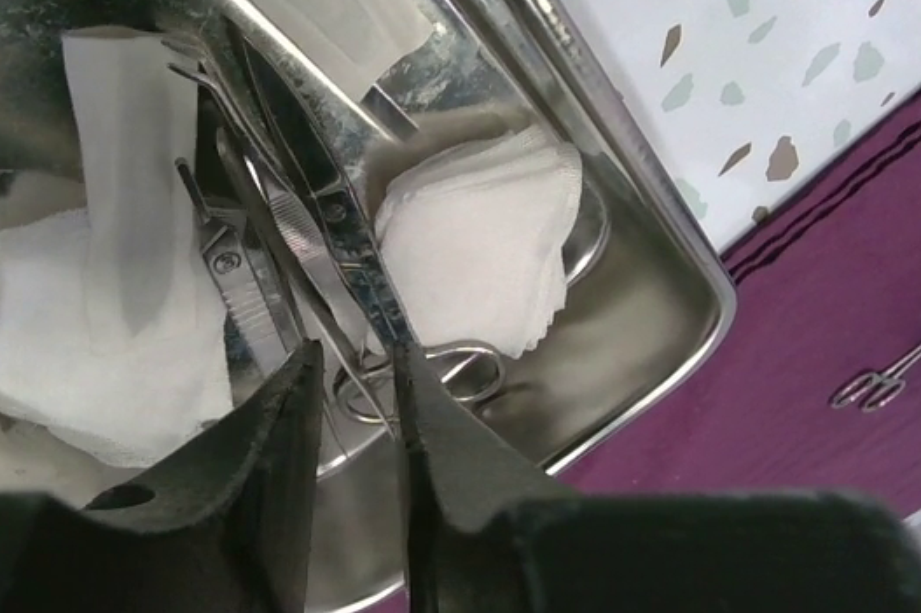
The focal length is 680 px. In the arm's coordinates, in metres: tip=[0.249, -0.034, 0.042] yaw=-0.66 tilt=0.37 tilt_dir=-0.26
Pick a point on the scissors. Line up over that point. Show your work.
Scissors: pixel (872, 388)
Where the gripper would land: (331, 282)
Gap right in the picture: about 0.305 m
Gap up in the picture: about -0.189 m
Picture right, in the arm's axes = (cos(yaw), sin(yaw)) = (cos(-0.66), sin(-0.66)) = (0.790, -0.613)
Picture up, in the arm's axes = (-sin(yaw), cos(yaw)) = (0.613, 0.790)
Move = gap right * picture right + gap up * picture up = 0.305 * (0.790, -0.613) + (-0.189) * (0.613, 0.790) = (0.125, -0.336) m
Target = tip + move = (0.249, -0.034) + (0.125, -0.336) = (0.374, -0.370) m
Length of the move = sqrt(0.125^2 + (-0.336)^2) = 0.358 m
Lined up before the move (within 0.02 m)? 0.358 >= 0.02, so no
